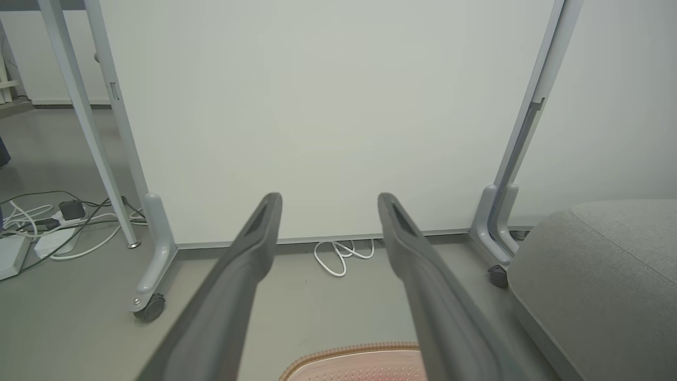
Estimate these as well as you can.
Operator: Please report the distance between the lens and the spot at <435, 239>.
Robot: 91.9 cm
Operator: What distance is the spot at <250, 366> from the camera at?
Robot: 52.7 cm
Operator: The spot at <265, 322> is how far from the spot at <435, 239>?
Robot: 61.5 cm
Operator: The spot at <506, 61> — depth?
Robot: 61.4 cm
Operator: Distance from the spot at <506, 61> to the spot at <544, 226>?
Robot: 39.5 cm
